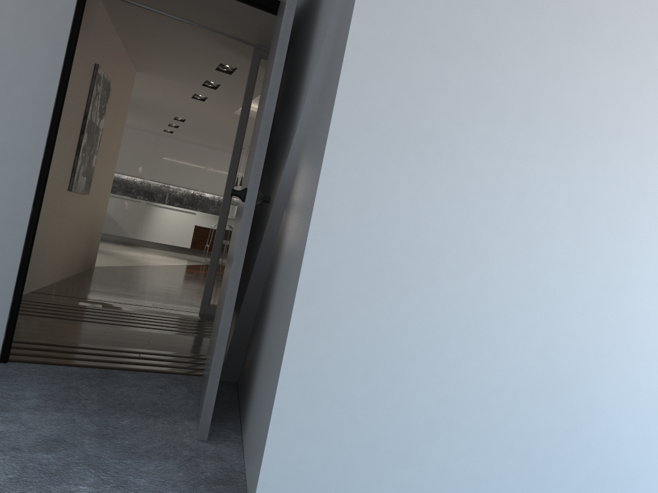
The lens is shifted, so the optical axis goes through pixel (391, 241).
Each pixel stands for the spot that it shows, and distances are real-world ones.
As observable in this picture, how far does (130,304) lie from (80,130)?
1613 mm

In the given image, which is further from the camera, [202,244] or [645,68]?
[202,244]

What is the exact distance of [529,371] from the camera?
1918 mm

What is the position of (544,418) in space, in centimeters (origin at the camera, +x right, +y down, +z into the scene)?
(53, 61, 194)

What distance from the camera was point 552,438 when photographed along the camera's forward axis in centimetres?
196

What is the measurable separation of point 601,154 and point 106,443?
201cm

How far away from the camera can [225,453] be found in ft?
6.87

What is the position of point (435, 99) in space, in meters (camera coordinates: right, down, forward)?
(0.14, -0.44, 1.78)

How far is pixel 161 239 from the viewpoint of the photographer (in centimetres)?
1246

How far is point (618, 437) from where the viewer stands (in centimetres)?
204

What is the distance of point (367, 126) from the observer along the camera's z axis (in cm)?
172

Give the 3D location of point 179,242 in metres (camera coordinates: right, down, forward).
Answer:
(-4.73, 0.03, 12.63)

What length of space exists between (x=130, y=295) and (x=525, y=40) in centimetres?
467

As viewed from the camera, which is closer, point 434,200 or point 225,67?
point 434,200

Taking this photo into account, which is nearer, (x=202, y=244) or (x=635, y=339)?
(x=635, y=339)

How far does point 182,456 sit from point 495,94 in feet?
5.41

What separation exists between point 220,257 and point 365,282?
375 cm

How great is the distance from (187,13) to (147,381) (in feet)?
10.7

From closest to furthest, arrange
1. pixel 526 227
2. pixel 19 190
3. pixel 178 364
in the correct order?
pixel 526 227, pixel 19 190, pixel 178 364

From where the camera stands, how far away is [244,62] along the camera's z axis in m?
5.79

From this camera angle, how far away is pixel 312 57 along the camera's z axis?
2221mm

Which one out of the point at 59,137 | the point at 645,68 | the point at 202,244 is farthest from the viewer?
the point at 202,244

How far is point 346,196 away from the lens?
1.70 m
